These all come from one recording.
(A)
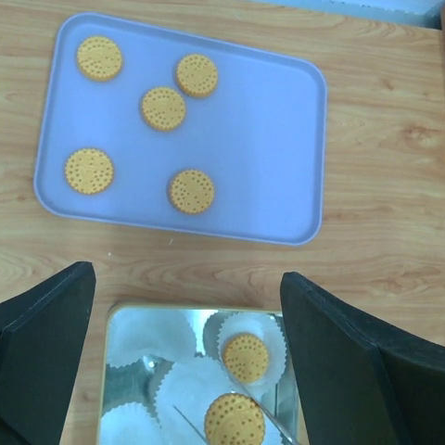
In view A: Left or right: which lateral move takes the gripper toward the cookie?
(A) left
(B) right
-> (A) left
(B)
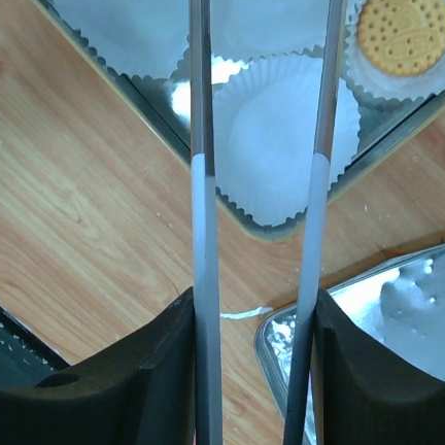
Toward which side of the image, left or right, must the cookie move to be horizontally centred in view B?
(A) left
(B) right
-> (A) left
